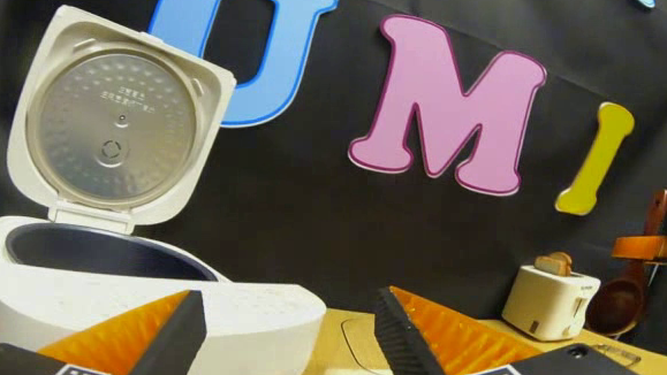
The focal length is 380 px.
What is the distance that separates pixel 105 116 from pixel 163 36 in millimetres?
288

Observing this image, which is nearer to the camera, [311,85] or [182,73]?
[182,73]

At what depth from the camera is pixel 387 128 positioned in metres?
0.615

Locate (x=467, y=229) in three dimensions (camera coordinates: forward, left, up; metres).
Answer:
(0.689, -0.261, -0.100)

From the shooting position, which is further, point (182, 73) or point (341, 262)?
point (341, 262)

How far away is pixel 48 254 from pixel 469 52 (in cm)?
72.0

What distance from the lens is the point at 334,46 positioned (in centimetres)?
57.8

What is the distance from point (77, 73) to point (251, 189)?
1.210 ft

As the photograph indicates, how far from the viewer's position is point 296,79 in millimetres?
581

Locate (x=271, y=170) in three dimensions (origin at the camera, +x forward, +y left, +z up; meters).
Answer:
(0.614, 0.104, 0.031)

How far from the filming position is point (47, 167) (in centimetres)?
31.0

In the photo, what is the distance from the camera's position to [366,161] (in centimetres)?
62.5

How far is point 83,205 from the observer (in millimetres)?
357

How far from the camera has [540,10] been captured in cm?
60.4

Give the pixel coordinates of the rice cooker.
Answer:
[237,354]

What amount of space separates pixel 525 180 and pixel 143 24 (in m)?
0.803

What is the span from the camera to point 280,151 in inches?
23.92

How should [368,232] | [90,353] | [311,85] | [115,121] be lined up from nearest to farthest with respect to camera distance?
[90,353]
[115,121]
[311,85]
[368,232]
